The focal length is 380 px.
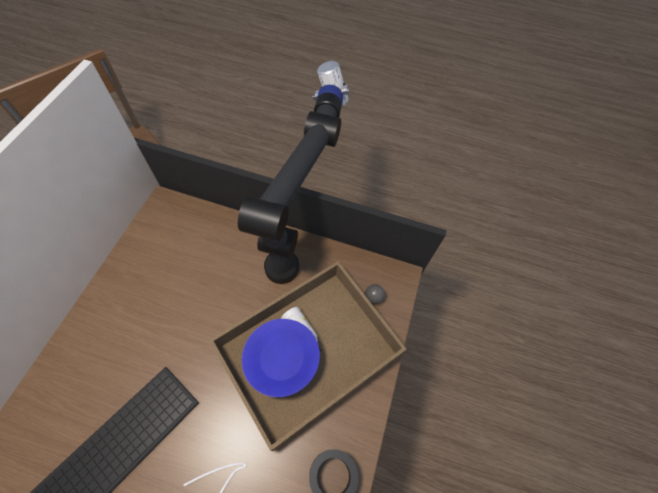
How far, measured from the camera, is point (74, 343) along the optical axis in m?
1.015

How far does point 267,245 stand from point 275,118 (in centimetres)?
182.5

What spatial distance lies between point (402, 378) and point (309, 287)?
95.3 cm

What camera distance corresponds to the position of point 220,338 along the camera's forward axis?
3.193 ft

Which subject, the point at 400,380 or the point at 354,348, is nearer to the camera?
the point at 354,348

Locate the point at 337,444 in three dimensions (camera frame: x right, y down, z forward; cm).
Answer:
(2.1, 48.2, 93.0)

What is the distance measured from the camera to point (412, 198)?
2288 mm

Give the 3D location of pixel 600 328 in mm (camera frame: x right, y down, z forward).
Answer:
(1380, 417, 1952)

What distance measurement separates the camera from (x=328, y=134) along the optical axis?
1.005 m

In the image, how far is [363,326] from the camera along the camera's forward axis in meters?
1.071

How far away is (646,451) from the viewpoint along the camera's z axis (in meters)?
1.688

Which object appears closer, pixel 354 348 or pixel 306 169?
pixel 306 169

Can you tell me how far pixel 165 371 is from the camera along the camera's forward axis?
97.9 cm

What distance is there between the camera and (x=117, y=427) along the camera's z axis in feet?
2.988

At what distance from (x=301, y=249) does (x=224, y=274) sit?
0.242 meters

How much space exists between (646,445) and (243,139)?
262.0 centimetres

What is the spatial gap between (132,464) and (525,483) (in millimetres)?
1553

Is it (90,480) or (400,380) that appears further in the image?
(400,380)

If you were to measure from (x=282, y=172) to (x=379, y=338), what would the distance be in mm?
521

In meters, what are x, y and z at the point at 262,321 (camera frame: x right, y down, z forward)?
(-0.184, 0.209, 1.064)

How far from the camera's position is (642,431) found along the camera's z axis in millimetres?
1726
